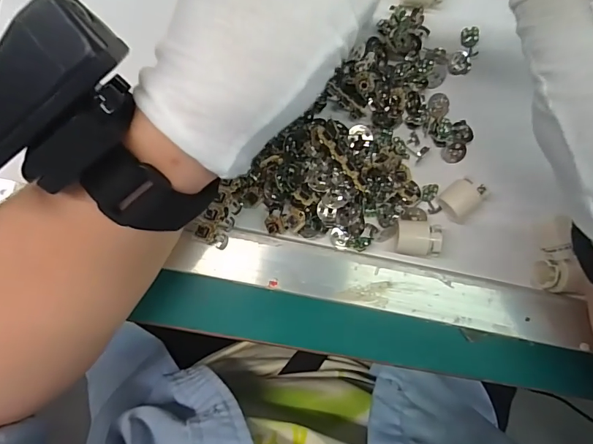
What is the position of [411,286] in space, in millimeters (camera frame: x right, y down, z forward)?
(67, 37, 240)

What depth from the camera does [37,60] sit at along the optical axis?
4.87 inches

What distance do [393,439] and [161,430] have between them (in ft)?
0.434

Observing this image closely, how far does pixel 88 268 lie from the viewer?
6.68 inches

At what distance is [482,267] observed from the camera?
265mm

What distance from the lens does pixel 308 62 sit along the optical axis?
0.434 ft

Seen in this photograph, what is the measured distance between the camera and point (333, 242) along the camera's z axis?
0.259 metres

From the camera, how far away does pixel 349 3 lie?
0.136 m

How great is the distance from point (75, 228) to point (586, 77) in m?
0.198

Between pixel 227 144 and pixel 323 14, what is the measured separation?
54 mm

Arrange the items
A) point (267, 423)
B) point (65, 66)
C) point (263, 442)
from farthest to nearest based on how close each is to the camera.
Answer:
1. point (267, 423)
2. point (263, 442)
3. point (65, 66)

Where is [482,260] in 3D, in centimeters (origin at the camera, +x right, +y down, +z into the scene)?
(12.0, 2.4, 26.5)

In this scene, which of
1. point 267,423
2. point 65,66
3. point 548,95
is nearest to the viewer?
point 65,66

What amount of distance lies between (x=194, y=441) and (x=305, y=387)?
0.355ft

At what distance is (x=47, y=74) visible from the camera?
0.407 feet

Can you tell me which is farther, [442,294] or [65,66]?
[442,294]

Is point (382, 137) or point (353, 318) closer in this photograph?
point (382, 137)

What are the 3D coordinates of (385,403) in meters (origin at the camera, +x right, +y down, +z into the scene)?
(0.059, 0.120, 0.280)

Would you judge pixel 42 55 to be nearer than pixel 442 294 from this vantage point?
Yes

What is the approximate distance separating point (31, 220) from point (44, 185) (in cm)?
3.4

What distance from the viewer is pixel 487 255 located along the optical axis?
26.6cm

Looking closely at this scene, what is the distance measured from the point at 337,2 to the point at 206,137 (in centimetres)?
6.3

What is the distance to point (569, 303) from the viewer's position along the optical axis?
0.778ft
